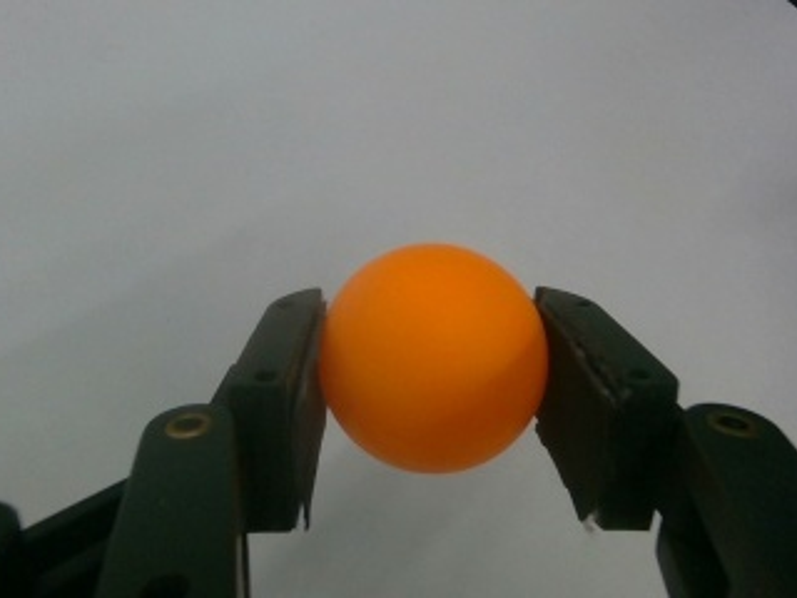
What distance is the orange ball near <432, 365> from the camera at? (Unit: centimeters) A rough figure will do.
about 8 cm

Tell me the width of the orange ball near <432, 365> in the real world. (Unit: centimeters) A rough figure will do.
about 4 cm

